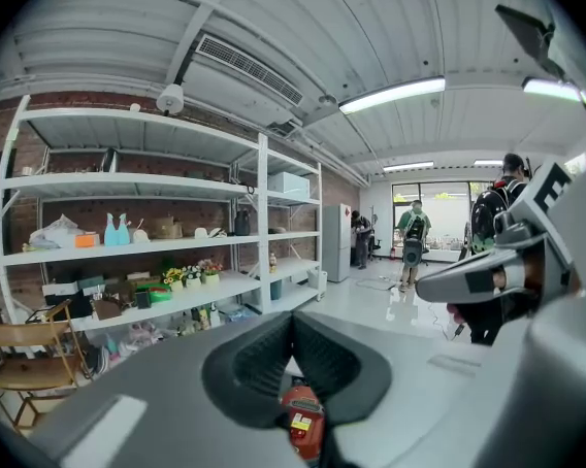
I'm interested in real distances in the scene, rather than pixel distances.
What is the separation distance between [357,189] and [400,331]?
15.254 ft

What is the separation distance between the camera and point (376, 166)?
4.02m

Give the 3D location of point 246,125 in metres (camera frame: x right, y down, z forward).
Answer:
(-0.581, -1.366, 1.699)

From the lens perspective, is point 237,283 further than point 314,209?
No

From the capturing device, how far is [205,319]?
1.10 m

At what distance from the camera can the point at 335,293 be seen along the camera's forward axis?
2.31m

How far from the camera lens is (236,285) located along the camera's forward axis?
1214 mm

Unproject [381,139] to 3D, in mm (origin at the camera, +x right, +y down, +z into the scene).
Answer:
(1749, -1903, 2628)

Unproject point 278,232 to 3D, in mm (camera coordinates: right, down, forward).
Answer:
(-146, -16, 1510)

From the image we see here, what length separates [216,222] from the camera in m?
1.60

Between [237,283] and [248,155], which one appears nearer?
[237,283]

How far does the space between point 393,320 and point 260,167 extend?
210.7 centimetres

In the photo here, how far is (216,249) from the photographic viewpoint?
1.60 metres

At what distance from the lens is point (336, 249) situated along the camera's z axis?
105.46 inches

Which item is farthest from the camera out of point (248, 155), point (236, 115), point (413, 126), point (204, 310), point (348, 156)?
point (348, 156)

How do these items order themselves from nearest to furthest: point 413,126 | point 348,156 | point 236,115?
point 236,115, point 413,126, point 348,156

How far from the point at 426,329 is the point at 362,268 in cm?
243.5

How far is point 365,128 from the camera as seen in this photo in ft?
7.65

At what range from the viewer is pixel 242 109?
150.8 centimetres

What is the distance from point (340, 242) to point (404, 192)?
12.215 ft

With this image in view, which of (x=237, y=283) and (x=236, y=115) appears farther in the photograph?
(x=236, y=115)

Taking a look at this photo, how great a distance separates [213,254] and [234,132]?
1.52 m

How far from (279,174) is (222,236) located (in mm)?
920
